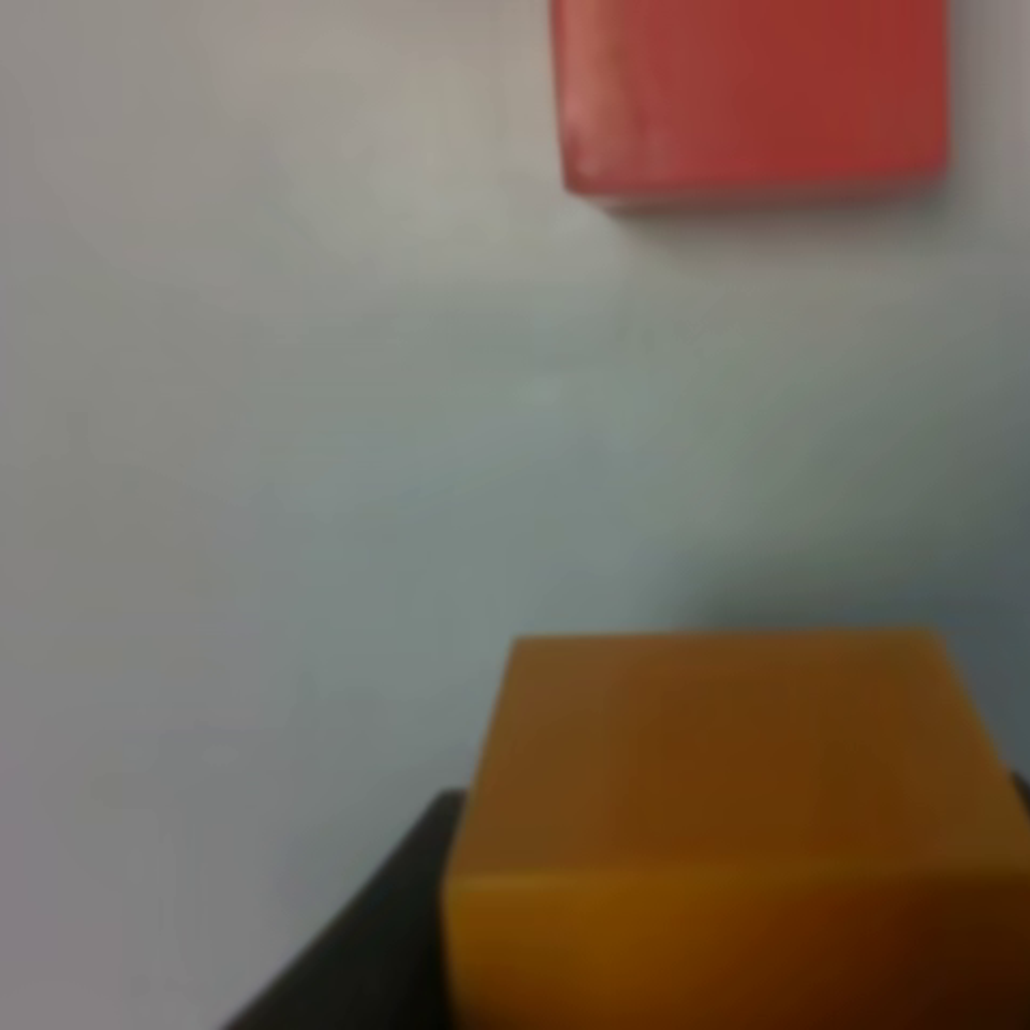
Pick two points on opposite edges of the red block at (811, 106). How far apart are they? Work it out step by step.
Actual size ≈ 4.0 cm
Endpoints: (556, 106), (949, 106)
Size in the image = 949 - 556 = 393 px
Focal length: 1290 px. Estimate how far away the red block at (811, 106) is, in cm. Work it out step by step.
Distance = focal length * actual size / size in the image = 1290 * 4.0 / 393 = 13.1 cm
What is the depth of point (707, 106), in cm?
13.3
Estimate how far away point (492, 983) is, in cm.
9.9
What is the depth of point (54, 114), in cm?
17.2
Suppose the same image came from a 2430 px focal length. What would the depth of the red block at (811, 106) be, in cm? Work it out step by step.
Distance = focal length * actual size / size in the image = 2430 * 4.0 / 393 = 24.7 cm
